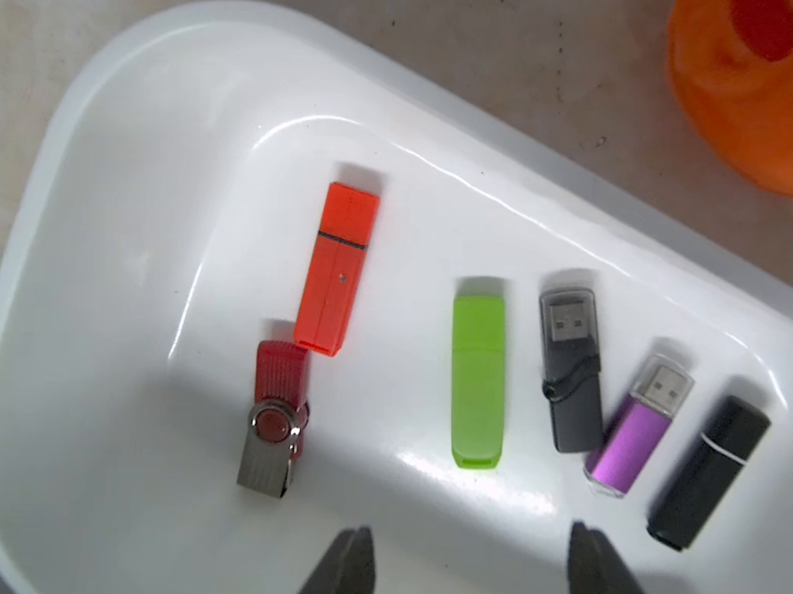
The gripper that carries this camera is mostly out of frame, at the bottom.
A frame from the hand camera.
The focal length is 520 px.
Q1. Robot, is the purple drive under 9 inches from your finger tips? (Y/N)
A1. Y

